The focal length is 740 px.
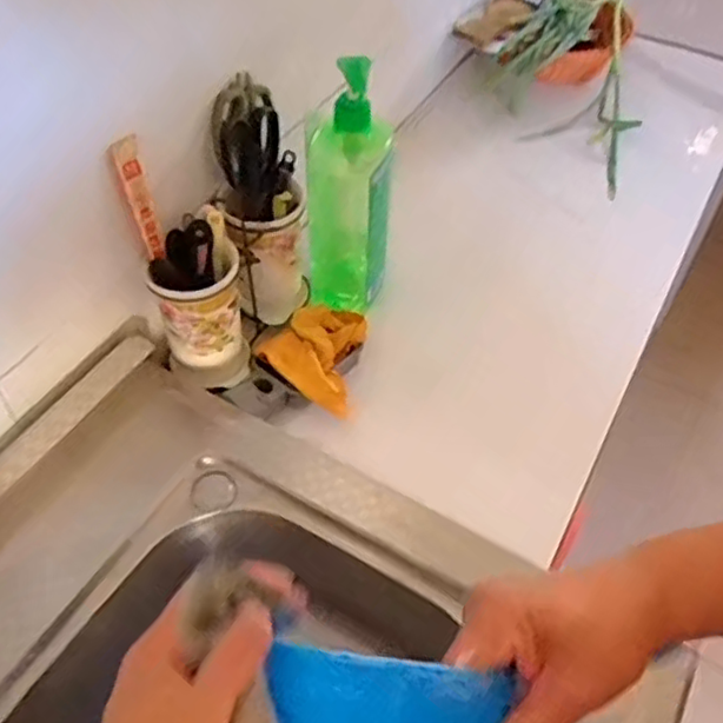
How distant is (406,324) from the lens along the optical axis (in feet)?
4.08

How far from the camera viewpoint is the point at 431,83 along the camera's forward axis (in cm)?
101.3

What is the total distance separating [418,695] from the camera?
305mm

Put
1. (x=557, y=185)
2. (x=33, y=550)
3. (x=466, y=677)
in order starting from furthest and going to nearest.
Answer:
(x=557, y=185)
(x=33, y=550)
(x=466, y=677)

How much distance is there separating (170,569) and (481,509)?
2.598 ft

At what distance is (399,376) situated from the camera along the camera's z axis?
1.29m

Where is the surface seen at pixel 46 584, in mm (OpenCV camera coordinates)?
(-256, 181, 601)

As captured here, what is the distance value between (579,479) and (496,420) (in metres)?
0.17

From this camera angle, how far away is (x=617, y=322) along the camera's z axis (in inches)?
44.70

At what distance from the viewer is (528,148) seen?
1066 millimetres

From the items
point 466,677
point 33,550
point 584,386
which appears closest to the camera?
point 466,677

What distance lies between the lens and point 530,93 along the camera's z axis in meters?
1.08

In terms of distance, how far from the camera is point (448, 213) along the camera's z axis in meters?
1.11

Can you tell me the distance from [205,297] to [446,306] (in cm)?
63.1

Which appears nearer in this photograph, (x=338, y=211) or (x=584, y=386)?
(x=338, y=211)

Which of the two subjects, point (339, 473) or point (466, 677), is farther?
point (339, 473)

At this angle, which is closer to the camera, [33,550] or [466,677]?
[466,677]

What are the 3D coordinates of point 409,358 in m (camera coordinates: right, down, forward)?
(0.082, -0.005, 1.271)

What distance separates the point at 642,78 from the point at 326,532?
2.918ft

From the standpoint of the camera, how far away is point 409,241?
3.828ft

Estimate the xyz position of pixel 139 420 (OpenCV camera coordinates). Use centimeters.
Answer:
(-20.2, 5.4, 67.5)

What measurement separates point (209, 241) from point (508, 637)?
462 mm

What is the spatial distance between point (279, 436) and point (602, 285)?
63.8 centimetres
